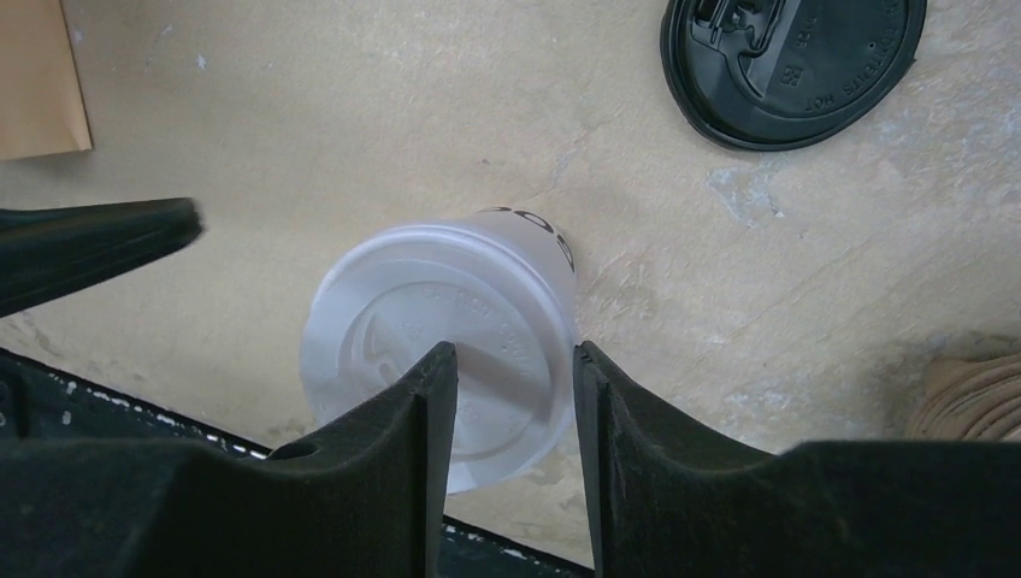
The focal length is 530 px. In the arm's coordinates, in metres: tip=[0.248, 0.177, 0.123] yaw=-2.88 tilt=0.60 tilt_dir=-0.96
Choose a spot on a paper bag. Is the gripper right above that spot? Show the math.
Paper bag: pixel (43, 125)
Spot straight below the gripper: (514, 350)
Offset right in the picture ≈ -0.265 m
Offset up in the picture ≈ 0.058 m
Picture right, in the arm's axes = (cos(yaw), sin(yaw)) = (cos(-2.88), sin(-2.88)) = (-0.966, -0.259)
Picture up, in the arm's axes = (-sin(yaw), cos(yaw)) = (0.259, -0.966)
Move = offset right × picture right + offset up × picture up = -0.265 × (-0.966, -0.259) + 0.058 × (0.259, -0.966) = (0.271, 0.013) m
Target = tip + move = (0.248, 0.177) + (0.271, 0.013) = (0.519, 0.190) m
Distance to move = √(0.271² + 0.013²) = 0.271 m
Lined up (within 0.02 m)? 0.271 ≥ 0.02, so no
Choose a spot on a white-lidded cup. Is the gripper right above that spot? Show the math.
White-lidded cup: pixel (466, 282)
Spot straight below the gripper: (514, 350)
Offset right in the picture ≈ -0.012 m
Offset up in the picture ≈ 0.020 m
Picture right, in the arm's axes = (cos(yaw), sin(yaw)) = (cos(-2.88), sin(-2.88)) = (-0.966, -0.259)
Picture up, in the arm's axes = (-sin(yaw), cos(yaw)) = (0.259, -0.966)
Move = offset right × picture right + offset up × picture up = -0.012 × (-0.966, -0.259) + 0.020 × (0.259, -0.966) = (0.017, -0.016) m
Target = tip + move = (0.248, 0.177) + (0.017, -0.016) = (0.265, 0.161) m
Distance to move = √(0.017² + (-0.016)²) = 0.023 m
Lined up (within 0.02 m)? 0.023 ≥ 0.02, so no
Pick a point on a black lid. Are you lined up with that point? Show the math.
Black lid: pixel (782, 66)
Spot straight below the gripper: (514, 350)
Offset right in the picture ≈ 0.080 m
Offset up in the picture ≈ 0.081 m
Picture right, in the arm's axes = (cos(yaw), sin(yaw)) = (cos(-2.88), sin(-2.88)) = (-0.966, -0.259)
Picture up, in the arm's axes = (-sin(yaw), cos(yaw)) = (0.259, -0.966)
Move = offset right × picture right + offset up × picture up = 0.080 × (-0.966, -0.259) + 0.081 × (0.259, -0.966) = (-0.056, -0.099) m
Target = tip + move = (0.248, 0.177) + (-0.056, -0.099) = (0.192, 0.078) m
Distance to move = √((-0.056)² + (-0.099)²) = 0.114 m
Lined up (within 0.02 m)? 0.114 ≥ 0.02, so no
